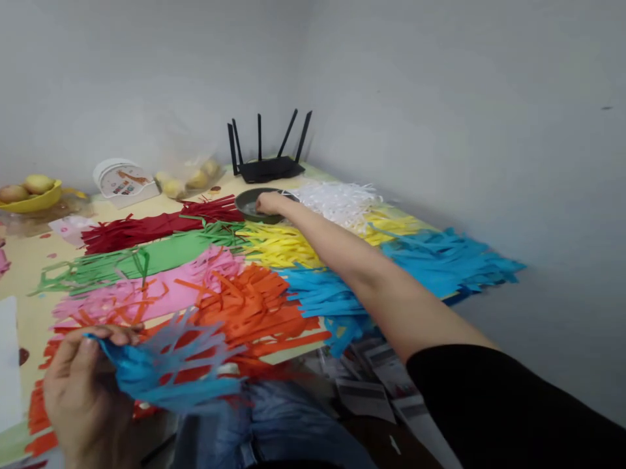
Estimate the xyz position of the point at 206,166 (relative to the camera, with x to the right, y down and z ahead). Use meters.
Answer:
(-0.320, -0.299, 0.611)

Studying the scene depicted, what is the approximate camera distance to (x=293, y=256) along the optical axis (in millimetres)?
481

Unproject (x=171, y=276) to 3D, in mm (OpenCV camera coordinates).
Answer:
(-288, 124, 377)

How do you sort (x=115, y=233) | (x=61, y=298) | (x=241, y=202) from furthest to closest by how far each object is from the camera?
(x=241, y=202) → (x=115, y=233) → (x=61, y=298)

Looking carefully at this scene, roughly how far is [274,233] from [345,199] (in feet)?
0.749

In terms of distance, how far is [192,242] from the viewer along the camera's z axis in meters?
0.453

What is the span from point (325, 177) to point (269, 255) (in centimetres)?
47.3

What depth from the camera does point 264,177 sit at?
28.81 inches

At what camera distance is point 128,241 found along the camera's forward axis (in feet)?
1.300

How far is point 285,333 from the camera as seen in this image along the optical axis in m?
0.369

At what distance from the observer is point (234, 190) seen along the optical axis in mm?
666

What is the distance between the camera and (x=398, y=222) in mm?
607

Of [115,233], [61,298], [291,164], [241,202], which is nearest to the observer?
[61,298]

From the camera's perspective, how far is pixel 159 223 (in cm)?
47.8

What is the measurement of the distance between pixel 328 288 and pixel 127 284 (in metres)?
0.410

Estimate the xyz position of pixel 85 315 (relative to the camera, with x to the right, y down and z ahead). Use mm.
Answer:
(-392, 206, 249)

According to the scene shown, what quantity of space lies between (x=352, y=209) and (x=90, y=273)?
0.678 metres

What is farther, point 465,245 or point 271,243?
point 465,245

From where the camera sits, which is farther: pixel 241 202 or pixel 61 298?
pixel 241 202

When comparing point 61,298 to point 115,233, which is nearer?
point 61,298

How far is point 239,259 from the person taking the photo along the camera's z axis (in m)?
0.443

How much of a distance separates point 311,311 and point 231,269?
175 millimetres

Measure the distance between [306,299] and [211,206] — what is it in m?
0.398
